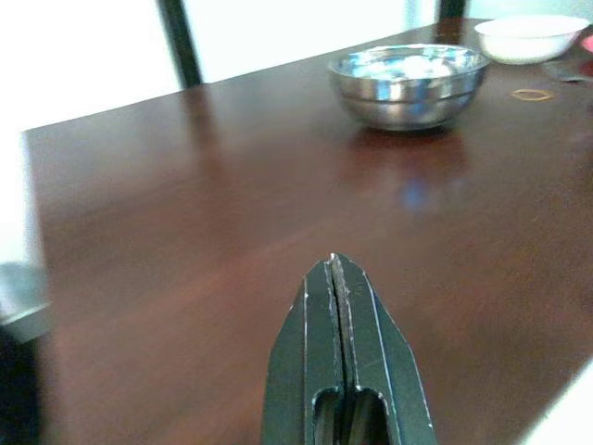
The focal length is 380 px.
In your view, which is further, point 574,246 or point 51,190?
point 51,190

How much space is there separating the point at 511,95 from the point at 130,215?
0.457 metres

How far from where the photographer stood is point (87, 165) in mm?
436

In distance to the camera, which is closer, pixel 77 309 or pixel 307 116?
pixel 77 309

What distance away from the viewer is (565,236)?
0.828 feet

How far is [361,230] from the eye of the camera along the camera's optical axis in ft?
0.916

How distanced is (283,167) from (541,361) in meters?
0.266

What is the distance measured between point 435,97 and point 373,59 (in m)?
0.133

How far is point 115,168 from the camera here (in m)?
0.421

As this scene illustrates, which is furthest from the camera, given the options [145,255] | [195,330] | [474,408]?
[145,255]

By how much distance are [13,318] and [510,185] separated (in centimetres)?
101.8

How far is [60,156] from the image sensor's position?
0.470 metres

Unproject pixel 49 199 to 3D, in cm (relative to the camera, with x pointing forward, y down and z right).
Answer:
(37.2, -2.2, -24.8)

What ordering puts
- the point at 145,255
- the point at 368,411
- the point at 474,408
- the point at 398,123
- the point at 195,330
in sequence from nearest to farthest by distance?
the point at 368,411 < the point at 474,408 < the point at 195,330 < the point at 145,255 < the point at 398,123

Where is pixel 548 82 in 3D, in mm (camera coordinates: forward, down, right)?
(490, -181, 325)

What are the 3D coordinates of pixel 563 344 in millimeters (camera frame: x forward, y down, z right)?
(188, 61, 132)

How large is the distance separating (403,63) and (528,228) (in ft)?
0.907

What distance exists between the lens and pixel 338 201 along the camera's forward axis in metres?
0.315

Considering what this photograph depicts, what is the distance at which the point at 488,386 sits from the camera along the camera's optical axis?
6.80 inches

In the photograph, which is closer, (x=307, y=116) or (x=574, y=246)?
(x=574, y=246)

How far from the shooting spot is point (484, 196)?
0.983ft

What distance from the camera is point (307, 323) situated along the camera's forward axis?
0.260 ft

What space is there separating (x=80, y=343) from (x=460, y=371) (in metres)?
0.207
